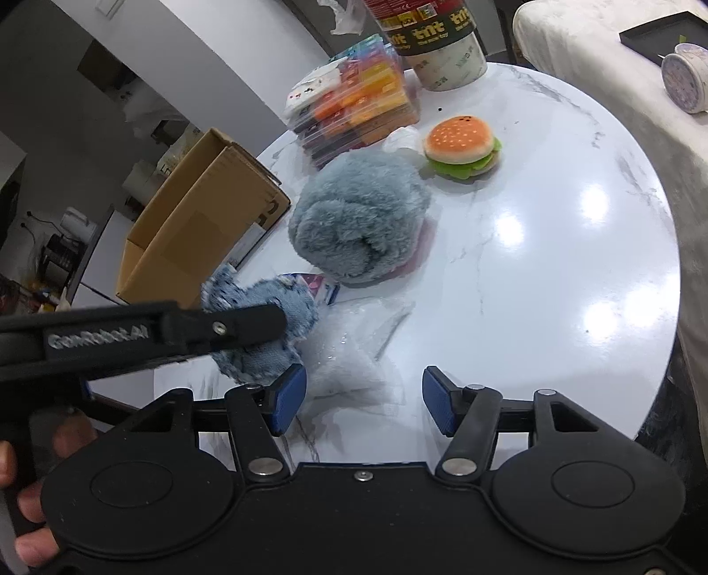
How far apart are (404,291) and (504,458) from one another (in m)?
0.123

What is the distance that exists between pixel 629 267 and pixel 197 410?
20.9 cm

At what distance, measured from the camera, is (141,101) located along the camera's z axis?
0.852 meters

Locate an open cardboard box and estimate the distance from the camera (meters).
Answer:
[199, 217], 0.287 meters

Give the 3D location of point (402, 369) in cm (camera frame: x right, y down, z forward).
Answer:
(2.3, 4.6, 19.0)

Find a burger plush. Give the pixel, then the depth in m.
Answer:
(463, 144), 0.208 m

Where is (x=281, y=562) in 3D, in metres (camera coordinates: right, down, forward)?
(-0.012, 0.038, 0.034)

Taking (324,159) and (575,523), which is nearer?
(575,523)

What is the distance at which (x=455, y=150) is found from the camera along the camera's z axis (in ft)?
0.689

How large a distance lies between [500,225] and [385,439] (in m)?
0.150

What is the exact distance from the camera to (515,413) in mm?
85

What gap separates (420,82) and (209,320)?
0.372 meters

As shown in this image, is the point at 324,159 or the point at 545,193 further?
the point at 324,159

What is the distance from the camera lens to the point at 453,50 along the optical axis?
261 mm

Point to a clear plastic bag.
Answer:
(354, 354)

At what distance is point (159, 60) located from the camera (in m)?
0.659

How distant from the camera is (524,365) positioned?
153 mm

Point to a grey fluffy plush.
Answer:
(359, 221)

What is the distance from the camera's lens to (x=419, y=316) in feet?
0.660

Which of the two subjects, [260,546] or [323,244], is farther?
[323,244]

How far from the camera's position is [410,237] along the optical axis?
19.4 cm
